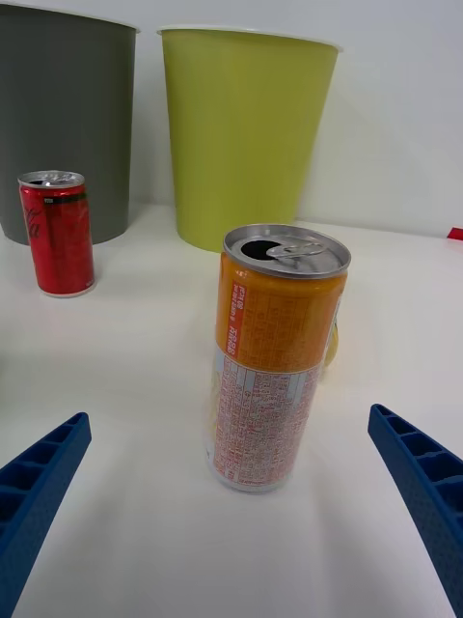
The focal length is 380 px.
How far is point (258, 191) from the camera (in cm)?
43.3
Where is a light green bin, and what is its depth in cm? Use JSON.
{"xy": [242, 136], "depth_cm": 39.5}
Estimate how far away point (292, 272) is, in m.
0.135
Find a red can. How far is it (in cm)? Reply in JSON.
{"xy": [58, 233], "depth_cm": 32.2}
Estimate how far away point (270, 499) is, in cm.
20.3
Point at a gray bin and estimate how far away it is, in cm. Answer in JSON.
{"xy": [62, 122], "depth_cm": 37.3}
